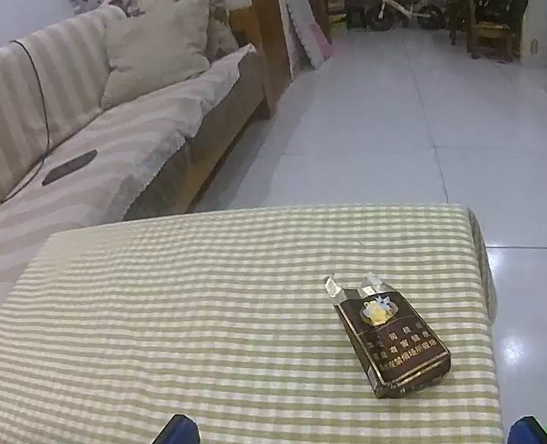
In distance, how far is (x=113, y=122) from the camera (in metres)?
1.26

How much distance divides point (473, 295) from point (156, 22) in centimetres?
167.7

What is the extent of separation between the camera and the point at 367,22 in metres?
3.91

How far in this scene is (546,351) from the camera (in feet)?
2.12

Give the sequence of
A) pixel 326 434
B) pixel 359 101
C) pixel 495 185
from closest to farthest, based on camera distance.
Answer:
pixel 326 434
pixel 495 185
pixel 359 101

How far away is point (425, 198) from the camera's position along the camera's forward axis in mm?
1165

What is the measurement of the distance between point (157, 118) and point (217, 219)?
0.79 metres

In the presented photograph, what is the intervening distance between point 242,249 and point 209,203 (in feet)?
3.51

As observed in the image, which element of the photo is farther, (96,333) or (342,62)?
(342,62)

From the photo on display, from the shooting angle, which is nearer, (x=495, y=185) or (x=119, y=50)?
(x=495, y=185)

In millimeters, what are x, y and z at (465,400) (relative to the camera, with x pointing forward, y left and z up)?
(204, -118, -108)

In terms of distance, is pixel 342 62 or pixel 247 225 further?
pixel 342 62

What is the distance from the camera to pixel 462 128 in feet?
5.06

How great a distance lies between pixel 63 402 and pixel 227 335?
16.3cm

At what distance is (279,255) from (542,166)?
4.317ft

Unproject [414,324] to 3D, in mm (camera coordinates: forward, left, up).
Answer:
(237, -90, -65)

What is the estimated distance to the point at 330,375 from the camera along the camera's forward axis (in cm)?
24.6

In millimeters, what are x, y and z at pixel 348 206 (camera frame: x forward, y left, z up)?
(400, -75, 17)

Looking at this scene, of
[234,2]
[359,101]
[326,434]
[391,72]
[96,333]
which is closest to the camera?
[326,434]

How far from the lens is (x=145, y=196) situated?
2.885 ft

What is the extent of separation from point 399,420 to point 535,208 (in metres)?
1.10

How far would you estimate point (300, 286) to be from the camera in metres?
0.32

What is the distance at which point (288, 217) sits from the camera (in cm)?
40.3
